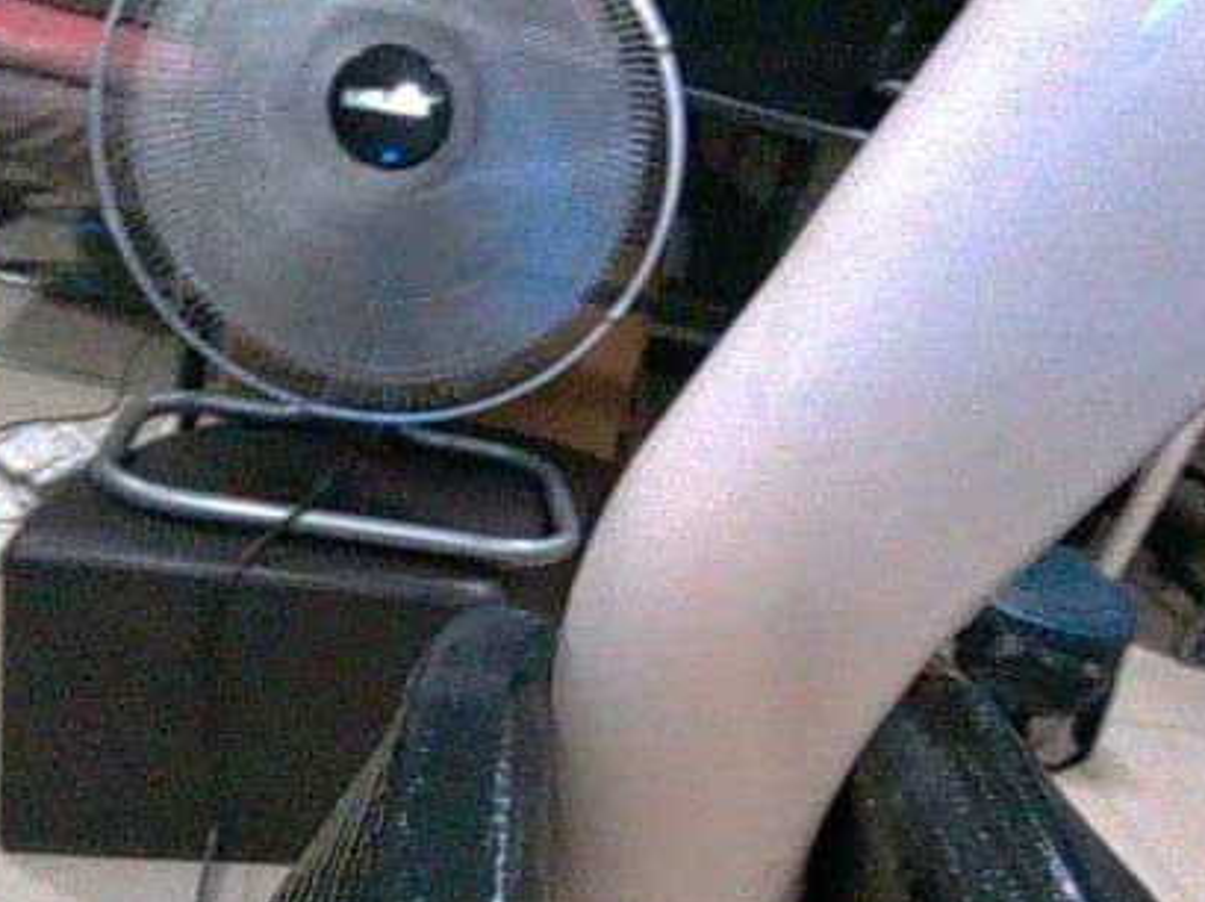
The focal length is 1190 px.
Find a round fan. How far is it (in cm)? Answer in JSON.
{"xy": [390, 92], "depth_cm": 84.4}
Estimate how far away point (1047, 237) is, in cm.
6.3
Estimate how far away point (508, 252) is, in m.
0.90
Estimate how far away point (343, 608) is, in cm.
90.1
